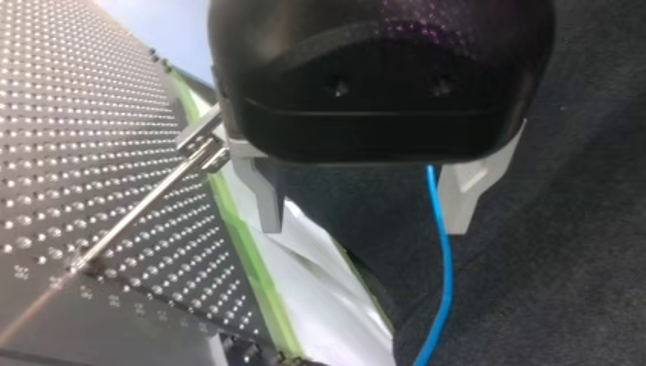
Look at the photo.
<question>Report the depth value at pixel column 125, row 327.</question>
<answer>29.5cm</answer>
<question>Say which is nearer to the lens: pixel column 419, row 267 or the thin post at pixel column 143, row 206.</question>
<answer>The thin post at pixel column 143, row 206</answer>
<question>Depth to pixel column 64, row 174, please.</question>
<answer>36.0cm</answer>
<question>depth from camera for pixel column 407, row 337</question>
<answer>77.7cm</answer>
<question>Is pixel column 122, row 202 nearer to the camera than pixel column 588, row 246, or the other way round?</question>
<answer>Pixel column 122, row 202</answer>
<question>Looking at this photo, what's the depth of pixel column 28, row 89?</question>
<answer>40.5cm</answer>
<question>Can you estimate how far pixel column 125, row 327 is from the thin post at pixel column 143, row 206?</question>
<answer>7.7cm</answer>
